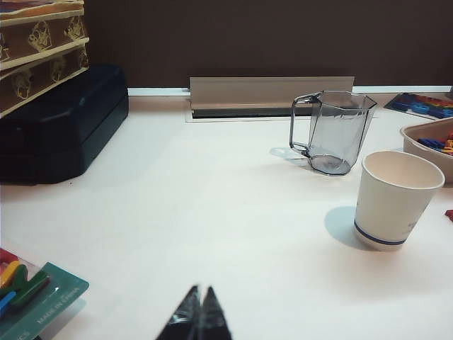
How wide is the paper cup, for grasping purposes?
A. 3.0cm B. 6.5cm C. 1.4cm
-> B.
The paper cup — real length?
A. 16.3cm B. 10.4cm
-> B.
What's the z-distance of the paper cup from the camera?
A. 29.5cm B. 48.1cm
-> A.
